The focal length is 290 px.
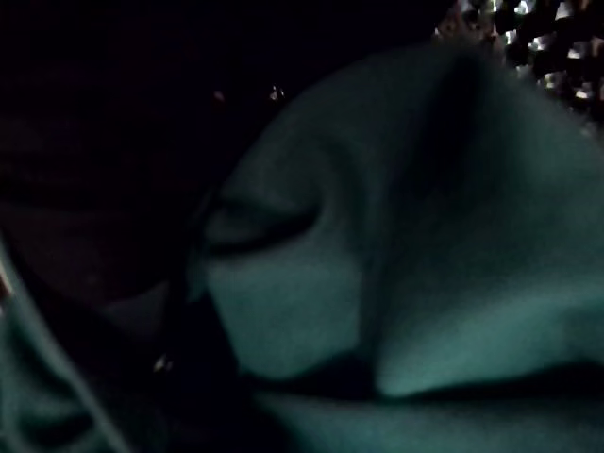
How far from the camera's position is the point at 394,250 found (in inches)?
2.91

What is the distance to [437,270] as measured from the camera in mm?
67

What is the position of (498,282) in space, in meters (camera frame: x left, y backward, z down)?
(-0.041, -0.060, 0.008)

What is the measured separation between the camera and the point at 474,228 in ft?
0.21

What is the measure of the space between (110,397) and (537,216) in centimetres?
11.9

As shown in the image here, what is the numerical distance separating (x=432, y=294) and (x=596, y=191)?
0.04m

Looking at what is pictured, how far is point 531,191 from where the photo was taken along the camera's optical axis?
62 mm

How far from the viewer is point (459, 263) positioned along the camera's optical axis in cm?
6.5

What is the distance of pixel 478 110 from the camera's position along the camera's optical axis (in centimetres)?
7.1

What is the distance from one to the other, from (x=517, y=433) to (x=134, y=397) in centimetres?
10.0

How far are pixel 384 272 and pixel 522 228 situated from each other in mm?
29

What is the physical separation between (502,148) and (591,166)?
16 millimetres

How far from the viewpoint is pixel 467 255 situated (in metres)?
0.07

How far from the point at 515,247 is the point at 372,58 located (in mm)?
61

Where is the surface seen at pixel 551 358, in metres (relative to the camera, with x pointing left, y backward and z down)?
(-0.053, -0.061, 0.024)

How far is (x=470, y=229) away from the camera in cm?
6.6

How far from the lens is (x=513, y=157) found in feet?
0.21

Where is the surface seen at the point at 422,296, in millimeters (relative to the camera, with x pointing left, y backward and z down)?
(-29, -67, 12)
